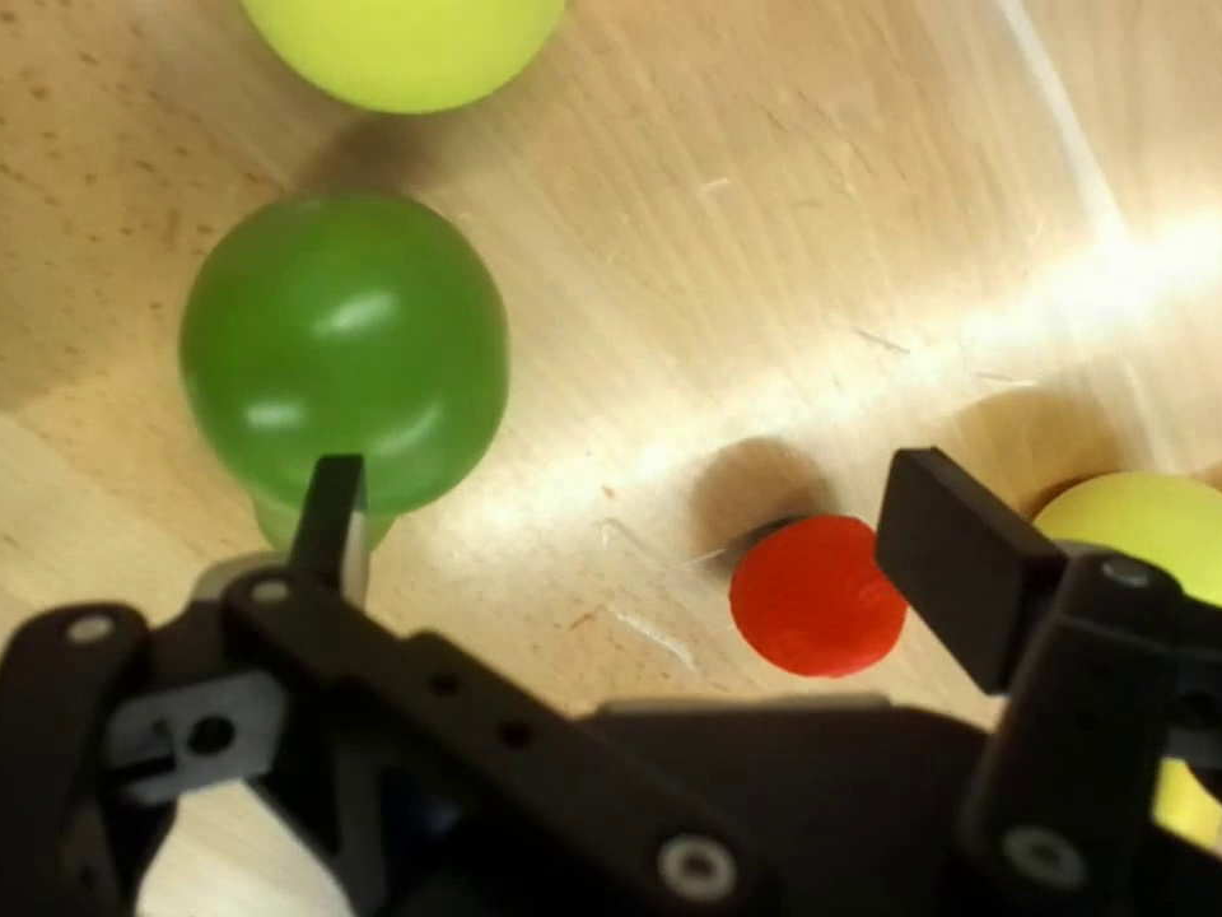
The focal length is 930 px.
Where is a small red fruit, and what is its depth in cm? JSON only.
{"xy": [812, 596], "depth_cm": 23.9}
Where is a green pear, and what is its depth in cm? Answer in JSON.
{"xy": [341, 344], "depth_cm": 15.8}
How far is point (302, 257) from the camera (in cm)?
15.7
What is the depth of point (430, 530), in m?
0.254
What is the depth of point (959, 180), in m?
0.222
